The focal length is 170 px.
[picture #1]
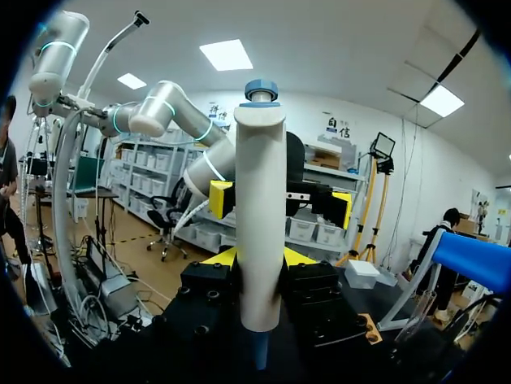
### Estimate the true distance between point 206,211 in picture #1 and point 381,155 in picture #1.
217 cm.

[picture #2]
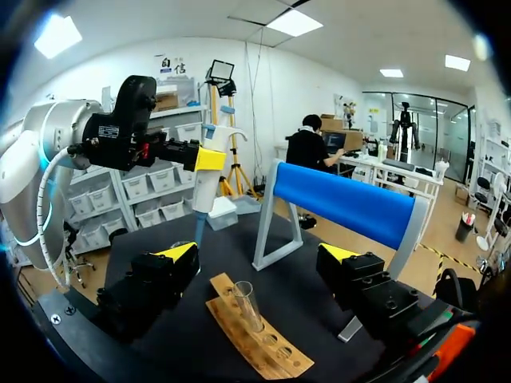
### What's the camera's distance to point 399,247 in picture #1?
184 cm.

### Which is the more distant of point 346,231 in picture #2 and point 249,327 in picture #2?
Point 346,231 in picture #2.

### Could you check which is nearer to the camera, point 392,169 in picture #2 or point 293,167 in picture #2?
Point 293,167 in picture #2.

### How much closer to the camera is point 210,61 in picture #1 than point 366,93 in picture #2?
242 cm.

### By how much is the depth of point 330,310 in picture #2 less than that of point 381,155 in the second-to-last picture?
118 cm.

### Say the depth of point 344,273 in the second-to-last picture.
56 cm.

